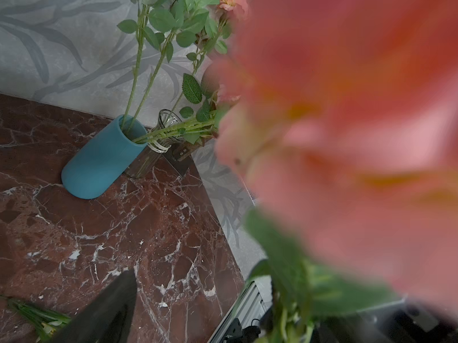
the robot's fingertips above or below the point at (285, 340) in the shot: Above.
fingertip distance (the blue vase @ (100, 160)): 38 centimetres.
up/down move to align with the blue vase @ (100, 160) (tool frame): Down: 7 centimetres.
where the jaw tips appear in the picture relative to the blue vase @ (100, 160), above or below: Below.
